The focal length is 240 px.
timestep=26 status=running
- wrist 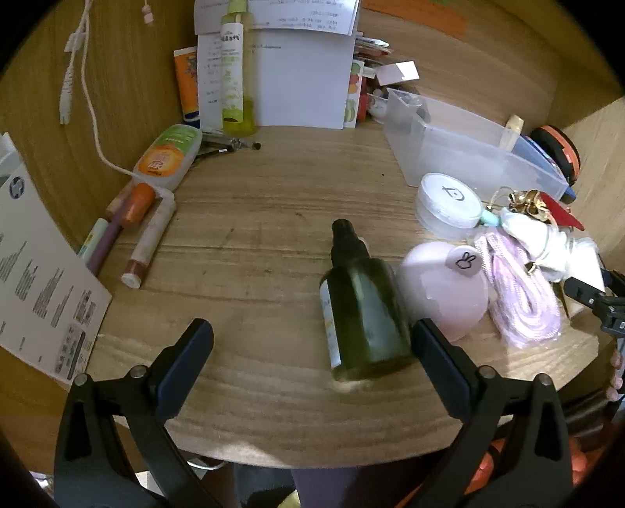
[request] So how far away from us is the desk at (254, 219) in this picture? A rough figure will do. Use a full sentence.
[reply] The desk at (254, 219) appears at a camera distance of 145 millimeters.
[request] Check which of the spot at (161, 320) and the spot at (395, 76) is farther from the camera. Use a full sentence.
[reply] Between the spot at (161, 320) and the spot at (395, 76), the more distant from the lens is the spot at (395, 76).
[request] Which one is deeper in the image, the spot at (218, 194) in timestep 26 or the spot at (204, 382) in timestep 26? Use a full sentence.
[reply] From the camera's viewpoint, the farther of the spot at (204, 382) in timestep 26 and the spot at (218, 194) in timestep 26 is the spot at (218, 194) in timestep 26.
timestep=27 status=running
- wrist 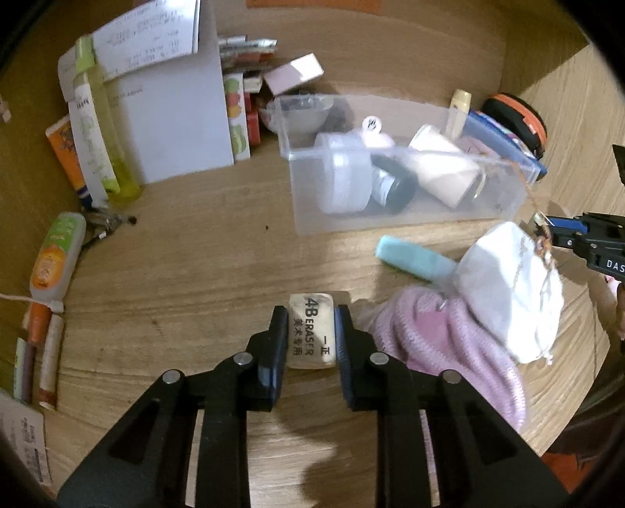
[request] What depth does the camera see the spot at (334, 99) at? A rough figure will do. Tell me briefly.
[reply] The spot at (334, 99) sits 237 millimeters from the camera.
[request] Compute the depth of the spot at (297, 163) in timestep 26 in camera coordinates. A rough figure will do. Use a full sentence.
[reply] The distance between the lens and the spot at (297, 163) in timestep 26 is 191 millimeters.
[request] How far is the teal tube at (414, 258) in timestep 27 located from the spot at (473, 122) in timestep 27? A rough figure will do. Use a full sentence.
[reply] The segment joining the teal tube at (414, 258) in timestep 27 and the spot at (473, 122) in timestep 27 has a length of 237 millimeters.
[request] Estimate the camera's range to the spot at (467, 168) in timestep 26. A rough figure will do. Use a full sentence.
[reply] The spot at (467, 168) in timestep 26 has a depth from the camera of 195 millimeters.
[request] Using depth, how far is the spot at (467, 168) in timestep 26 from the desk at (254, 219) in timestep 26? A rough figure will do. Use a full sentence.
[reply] The desk at (254, 219) in timestep 26 lies at a distance from the spot at (467, 168) in timestep 26 of about 210 millimeters.
